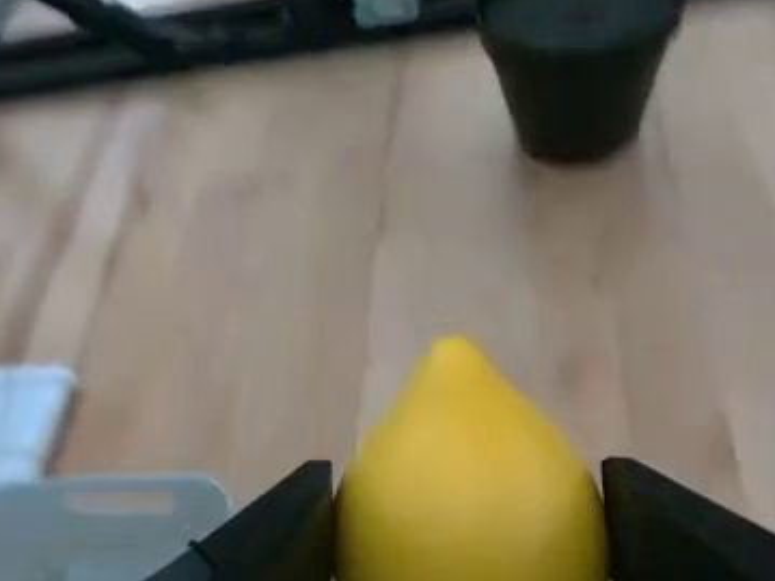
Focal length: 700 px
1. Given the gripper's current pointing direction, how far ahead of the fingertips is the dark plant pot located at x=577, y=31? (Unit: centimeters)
Approx. 32.5 centimeters
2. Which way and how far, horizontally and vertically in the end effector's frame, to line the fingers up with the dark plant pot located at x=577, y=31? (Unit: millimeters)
Right 85 millimeters, then up 96 millimeters
